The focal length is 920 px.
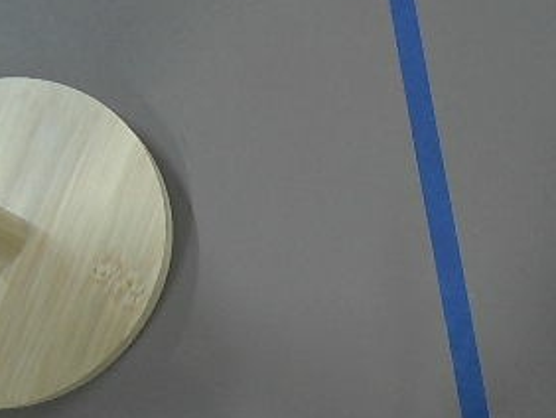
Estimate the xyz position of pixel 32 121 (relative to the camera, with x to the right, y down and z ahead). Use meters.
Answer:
(-0.093, -0.033, 0.372)

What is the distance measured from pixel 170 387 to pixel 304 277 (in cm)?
6.5

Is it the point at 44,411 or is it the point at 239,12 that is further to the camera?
the point at 239,12

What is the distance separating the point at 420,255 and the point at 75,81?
6.10 inches

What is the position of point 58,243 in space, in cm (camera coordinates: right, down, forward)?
(-8.1, 1.3, 35.7)

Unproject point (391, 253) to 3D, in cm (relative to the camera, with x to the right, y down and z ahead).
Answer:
(4.3, 1.7, 34.6)

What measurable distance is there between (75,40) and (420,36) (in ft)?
0.455

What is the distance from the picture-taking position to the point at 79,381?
34.3 cm

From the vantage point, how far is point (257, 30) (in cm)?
37.9

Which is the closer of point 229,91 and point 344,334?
point 344,334

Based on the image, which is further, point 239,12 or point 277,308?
point 239,12

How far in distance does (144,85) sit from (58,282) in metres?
0.086

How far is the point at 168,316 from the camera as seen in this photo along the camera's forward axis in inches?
13.99

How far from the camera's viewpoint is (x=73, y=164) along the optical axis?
36.4 cm

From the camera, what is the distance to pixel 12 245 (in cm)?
35.1

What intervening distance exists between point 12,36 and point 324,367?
0.609 ft

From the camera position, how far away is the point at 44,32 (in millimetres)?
394

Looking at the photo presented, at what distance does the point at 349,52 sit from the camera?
37.0 centimetres

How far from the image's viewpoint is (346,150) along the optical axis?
360 millimetres

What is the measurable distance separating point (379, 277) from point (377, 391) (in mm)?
43

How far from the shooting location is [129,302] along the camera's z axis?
34.6 centimetres
